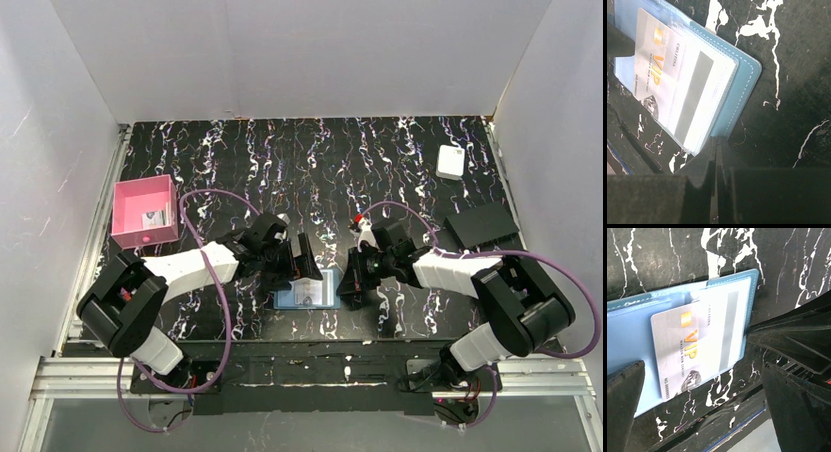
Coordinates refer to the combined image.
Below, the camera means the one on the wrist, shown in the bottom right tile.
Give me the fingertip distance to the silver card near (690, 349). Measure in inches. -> Around 1.1 inches to the silver card near (690, 349).
